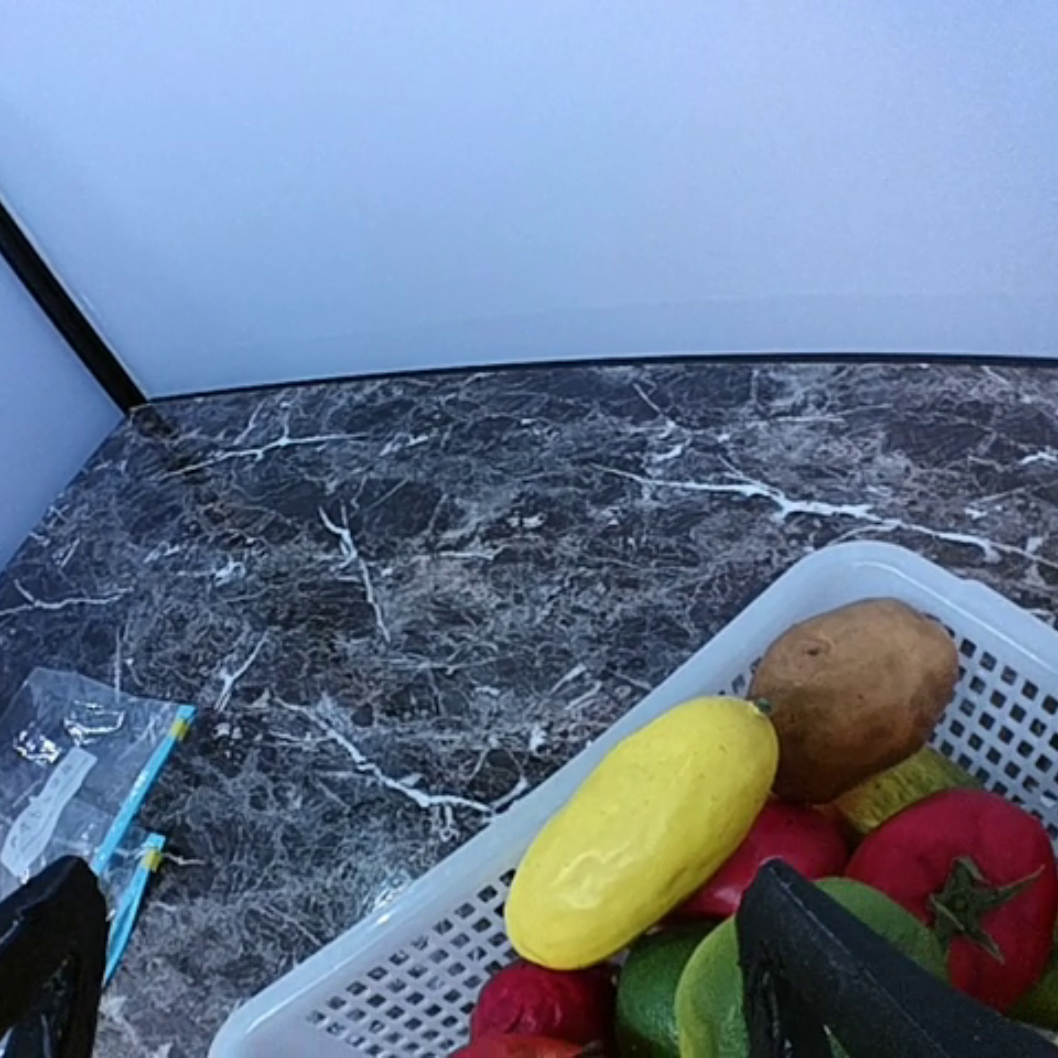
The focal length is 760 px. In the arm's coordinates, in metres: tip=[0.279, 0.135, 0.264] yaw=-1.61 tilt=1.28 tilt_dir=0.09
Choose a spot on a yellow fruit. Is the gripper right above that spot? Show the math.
Yellow fruit: pixel (677, 792)
Going straight down, the gripper lands at: (622, 1035)
Gap right in the picture ≈ 0.032 m
Gap up in the picture ≈ 0.063 m
Picture right, in the arm's axes = (cos(yaw), sin(yaw)) = (cos(-1.61), sin(-1.61)) = (-0.039, -0.999)
Picture up, in the arm's axes = (-sin(yaw), cos(yaw)) = (0.999, -0.039)
Move = gap right × picture right + gap up × picture up = 0.032 × (-0.039, -0.999) + 0.063 × (0.999, -0.039) = (0.062, -0.034) m
Target = tip + move = (0.279, 0.135) + (0.062, -0.034) = (0.341, 0.101) m
Length of the move = √(0.062² + (-0.034)²) = 0.071 m
Lined up (within 0.02 m)? 0.071 ≥ 0.02, so no
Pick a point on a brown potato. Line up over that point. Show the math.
Brown potato: pixel (854, 682)
Going straight down, the gripper lands at: (622, 1035)
Gap right in the picture ≈ 0.100 m
Gap up in the picture ≈ 0.097 m
Picture right, in the arm's axes = (cos(yaw), sin(yaw)) = (cos(-1.61), sin(-1.61)) = (-0.039, -0.999)
Picture up, in the arm's axes = (-sin(yaw), cos(yaw)) = (0.999, -0.039)
Move = gap right × picture right + gap up × picture up = 0.100 × (-0.039, -0.999) + 0.097 × (0.999, -0.039) = (0.093, -0.104) m
Target = tip + move = (0.279, 0.135) + (0.093, -0.104) = (0.372, 0.031) m
Length of the move = √(0.093² + (-0.104)²) = 0.140 m
Lined up before moving (within 0.02 m)? 0.140 ≥ 0.02, so no
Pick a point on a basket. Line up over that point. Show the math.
Basket: pixel (1041, 721)
Going straight down, the gripper lands at: (622, 1035)
Gap right in the picture ≈ 0.174 m
Gap up in the picture ≈ 0.070 m
Picture right, in the arm's axes = (cos(yaw), sin(yaw)) = (cos(-1.61), sin(-1.61)) = (-0.039, -0.999)
Picture up, in the arm's axes = (-sin(yaw), cos(yaw)) = (0.999, -0.039)
Move = gap right × picture right + gap up × picture up = 0.174 × (-0.039, -0.999) + 0.070 × (0.999, -0.039) = (0.063, -0.177) m
Target = tip + move = (0.279, 0.135) + (0.063, -0.177) = (0.342, -0.042) m
Length of the move = √(0.063² + (-0.177)²) = 0.188 m
Lined up before moving (within 0.02 m)? 0.188 ≥ 0.02, so no
